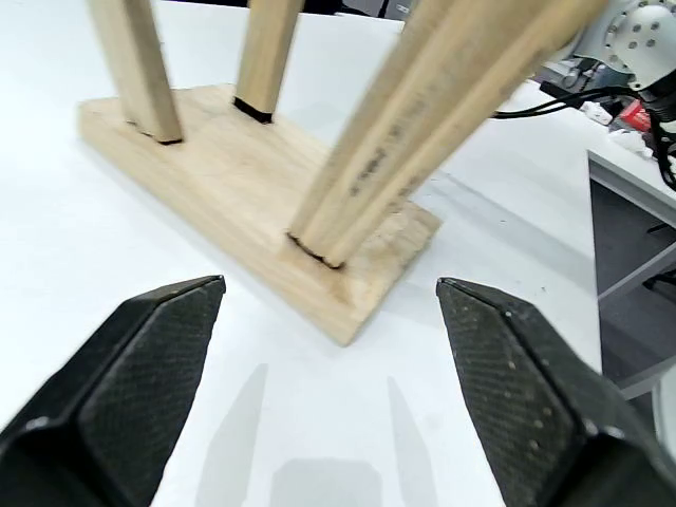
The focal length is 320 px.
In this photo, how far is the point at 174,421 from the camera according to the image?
72 millimetres

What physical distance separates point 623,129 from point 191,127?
116.4 centimetres

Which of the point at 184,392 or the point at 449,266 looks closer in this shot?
the point at 184,392

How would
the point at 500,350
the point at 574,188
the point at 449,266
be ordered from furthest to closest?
the point at 574,188, the point at 449,266, the point at 500,350

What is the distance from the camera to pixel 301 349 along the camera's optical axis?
0.17 meters

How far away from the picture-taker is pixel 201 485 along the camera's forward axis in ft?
0.39

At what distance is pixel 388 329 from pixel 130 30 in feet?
0.70

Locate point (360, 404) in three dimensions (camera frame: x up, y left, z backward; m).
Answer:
(-0.068, -0.012, -0.162)

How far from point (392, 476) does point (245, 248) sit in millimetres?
138

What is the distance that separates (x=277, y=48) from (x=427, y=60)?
7.51 inches

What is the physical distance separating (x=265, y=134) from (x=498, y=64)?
7.93 inches

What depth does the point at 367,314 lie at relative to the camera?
17.0 centimetres

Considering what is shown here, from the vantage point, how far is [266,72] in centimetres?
25.7

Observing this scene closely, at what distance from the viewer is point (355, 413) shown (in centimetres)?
15.7

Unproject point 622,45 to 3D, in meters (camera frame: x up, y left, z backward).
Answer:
(0.195, -0.248, -0.273)

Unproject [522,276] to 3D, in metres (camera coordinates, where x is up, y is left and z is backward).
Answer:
(-0.006, -0.166, -0.288)

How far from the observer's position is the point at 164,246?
0.19m

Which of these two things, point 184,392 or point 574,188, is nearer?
point 184,392

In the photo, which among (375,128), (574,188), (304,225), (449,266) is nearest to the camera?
(375,128)

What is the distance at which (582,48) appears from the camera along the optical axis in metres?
0.30

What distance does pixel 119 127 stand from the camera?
0.21 metres

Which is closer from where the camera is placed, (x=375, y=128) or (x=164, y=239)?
(x=375, y=128)

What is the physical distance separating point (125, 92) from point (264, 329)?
0.553 ft
